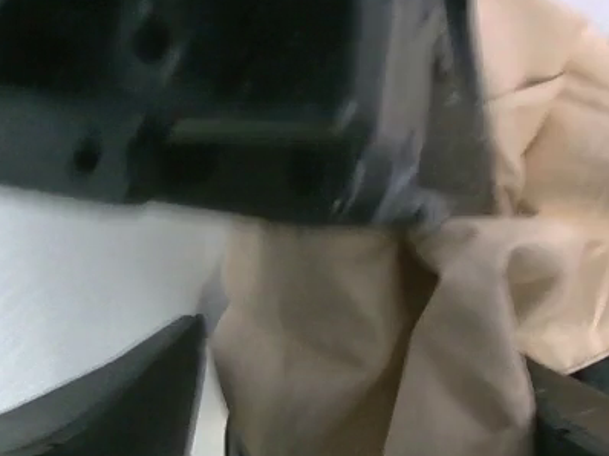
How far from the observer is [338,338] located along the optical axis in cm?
11.3

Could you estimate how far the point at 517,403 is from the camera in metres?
0.089

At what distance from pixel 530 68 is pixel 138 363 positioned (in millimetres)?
116

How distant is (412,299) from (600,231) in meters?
0.075

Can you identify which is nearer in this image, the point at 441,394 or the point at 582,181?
the point at 441,394

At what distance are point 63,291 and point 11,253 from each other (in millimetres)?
17

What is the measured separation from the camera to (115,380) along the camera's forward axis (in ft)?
0.328

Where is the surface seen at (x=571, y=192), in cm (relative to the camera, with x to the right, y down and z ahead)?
(7.0, -0.9, 15.4)

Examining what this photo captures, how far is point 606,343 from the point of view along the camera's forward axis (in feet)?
0.486

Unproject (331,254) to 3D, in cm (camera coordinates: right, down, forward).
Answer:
(0.5, 0.5, 11.0)

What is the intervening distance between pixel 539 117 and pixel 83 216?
0.124 metres

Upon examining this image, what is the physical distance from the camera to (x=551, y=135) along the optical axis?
0.506 ft

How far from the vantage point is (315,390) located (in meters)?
0.114

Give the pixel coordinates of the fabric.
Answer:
[366, 349]

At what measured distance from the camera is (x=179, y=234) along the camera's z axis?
0.555 ft

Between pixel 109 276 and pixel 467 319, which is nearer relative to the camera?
pixel 467 319

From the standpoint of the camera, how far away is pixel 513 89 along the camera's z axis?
14.6 centimetres
